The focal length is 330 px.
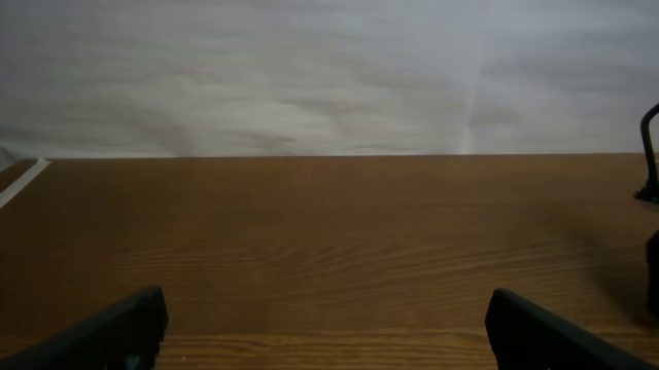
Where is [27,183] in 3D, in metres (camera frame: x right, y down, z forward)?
(-0.519, -0.004, 0.582)

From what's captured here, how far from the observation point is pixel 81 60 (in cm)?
57.0

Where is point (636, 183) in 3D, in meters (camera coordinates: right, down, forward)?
(0.529, -0.004, 0.556)

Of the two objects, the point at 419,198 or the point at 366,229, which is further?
the point at 419,198

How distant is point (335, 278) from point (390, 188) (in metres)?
0.220

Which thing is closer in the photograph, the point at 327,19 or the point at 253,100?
the point at 327,19

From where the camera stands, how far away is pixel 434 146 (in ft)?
2.139

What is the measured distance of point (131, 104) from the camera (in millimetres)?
609

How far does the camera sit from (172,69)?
0.578 metres

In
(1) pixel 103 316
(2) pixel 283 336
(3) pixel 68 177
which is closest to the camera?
(1) pixel 103 316

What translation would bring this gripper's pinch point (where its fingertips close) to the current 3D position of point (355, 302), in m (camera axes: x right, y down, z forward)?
(0.035, 0.087, 0.255)

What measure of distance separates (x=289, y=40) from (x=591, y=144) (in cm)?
61.0

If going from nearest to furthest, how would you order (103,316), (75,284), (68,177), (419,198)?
(103,316), (75,284), (419,198), (68,177)

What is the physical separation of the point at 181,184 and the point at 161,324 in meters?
0.513

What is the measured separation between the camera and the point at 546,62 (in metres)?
0.568

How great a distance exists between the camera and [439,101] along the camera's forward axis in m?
0.605

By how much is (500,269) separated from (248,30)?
0.510 meters

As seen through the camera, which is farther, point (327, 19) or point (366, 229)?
point (327, 19)

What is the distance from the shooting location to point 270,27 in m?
0.545

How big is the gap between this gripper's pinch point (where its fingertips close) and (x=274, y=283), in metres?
0.294

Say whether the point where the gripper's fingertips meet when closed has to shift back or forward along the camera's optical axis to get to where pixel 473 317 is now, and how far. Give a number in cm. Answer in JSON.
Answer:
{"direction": "forward", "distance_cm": 23.6}

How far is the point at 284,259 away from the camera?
410mm

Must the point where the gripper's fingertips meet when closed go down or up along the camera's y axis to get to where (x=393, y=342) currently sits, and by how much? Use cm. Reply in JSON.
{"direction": "down", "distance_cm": 11.1}

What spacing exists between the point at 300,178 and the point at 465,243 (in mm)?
286

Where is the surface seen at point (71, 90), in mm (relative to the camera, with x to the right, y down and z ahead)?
(-452, -172, 597)

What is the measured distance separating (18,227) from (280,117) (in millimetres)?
430

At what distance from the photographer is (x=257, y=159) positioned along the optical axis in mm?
650
